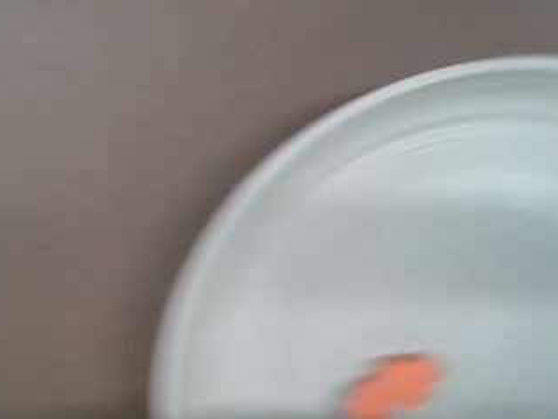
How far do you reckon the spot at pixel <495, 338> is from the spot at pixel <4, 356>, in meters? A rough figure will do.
0.16 metres
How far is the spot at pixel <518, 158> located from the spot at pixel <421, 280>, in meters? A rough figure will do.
0.04 metres
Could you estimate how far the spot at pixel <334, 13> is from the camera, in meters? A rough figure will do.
0.21 metres
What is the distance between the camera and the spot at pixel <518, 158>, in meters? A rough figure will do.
0.20 metres
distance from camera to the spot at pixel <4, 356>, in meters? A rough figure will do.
0.22 metres
